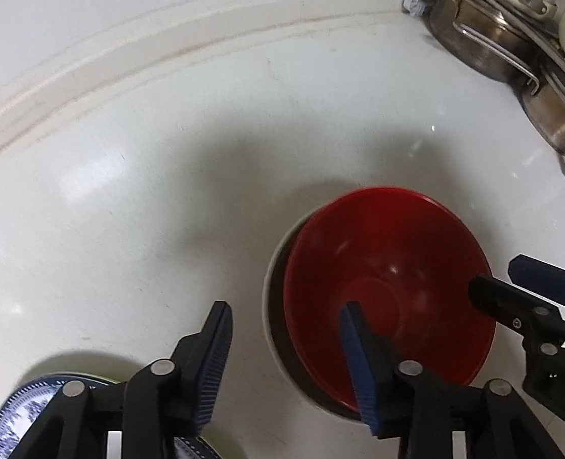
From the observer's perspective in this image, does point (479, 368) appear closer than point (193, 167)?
Yes

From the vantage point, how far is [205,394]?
7.4cm

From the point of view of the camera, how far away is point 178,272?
21.5 cm

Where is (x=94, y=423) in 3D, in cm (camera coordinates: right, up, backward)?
(-5.0, -5.1, -6.0)

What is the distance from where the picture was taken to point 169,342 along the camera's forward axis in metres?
0.19

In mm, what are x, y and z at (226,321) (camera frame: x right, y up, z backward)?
(-20, -32, -105)

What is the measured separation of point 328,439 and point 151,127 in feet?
0.98

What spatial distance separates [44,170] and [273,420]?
29.9cm

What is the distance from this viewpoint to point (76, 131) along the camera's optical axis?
10.07 inches

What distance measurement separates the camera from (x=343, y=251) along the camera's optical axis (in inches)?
6.95

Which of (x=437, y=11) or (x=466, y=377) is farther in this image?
(x=437, y=11)

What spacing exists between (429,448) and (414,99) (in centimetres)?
35.2

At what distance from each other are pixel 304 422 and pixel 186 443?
0.261 feet

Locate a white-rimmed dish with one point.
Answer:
[270, 291]

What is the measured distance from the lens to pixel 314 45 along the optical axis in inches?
13.15

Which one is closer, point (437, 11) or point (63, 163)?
point (63, 163)

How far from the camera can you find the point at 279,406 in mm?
185

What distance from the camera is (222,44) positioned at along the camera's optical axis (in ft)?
1.05

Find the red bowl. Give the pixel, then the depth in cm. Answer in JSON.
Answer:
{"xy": [390, 282], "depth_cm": 18.7}
